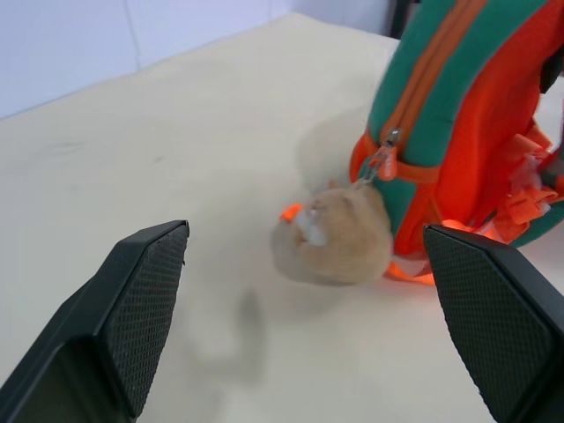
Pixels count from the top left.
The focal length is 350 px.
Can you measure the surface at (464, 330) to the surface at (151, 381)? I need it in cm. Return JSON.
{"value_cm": 7.2}

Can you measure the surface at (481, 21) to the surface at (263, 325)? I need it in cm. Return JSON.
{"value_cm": 20.7}

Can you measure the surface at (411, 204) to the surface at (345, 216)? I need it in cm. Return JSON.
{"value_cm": 4.9}

